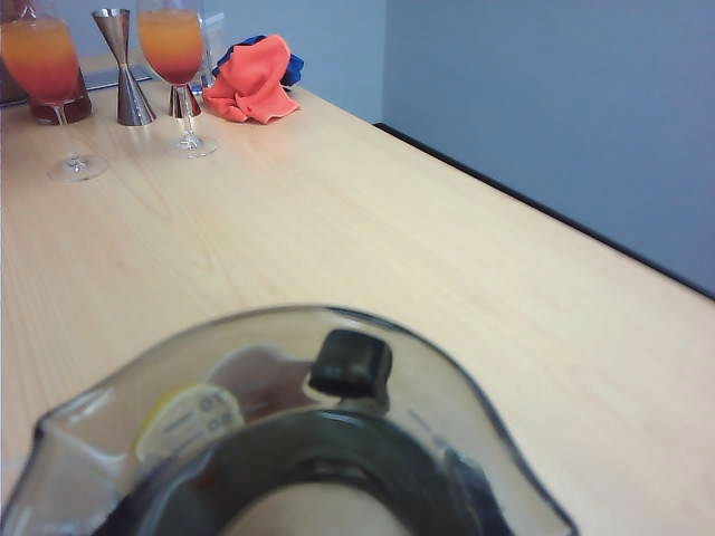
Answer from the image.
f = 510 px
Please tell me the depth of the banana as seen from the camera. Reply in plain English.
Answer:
I can't see the banana here.
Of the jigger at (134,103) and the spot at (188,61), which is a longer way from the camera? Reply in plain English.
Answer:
The more distant is the jigger at (134,103).
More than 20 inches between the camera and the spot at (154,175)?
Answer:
yep
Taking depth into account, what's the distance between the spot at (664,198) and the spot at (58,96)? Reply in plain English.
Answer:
It comes to 61.4 inches.
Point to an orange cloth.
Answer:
(251,78)
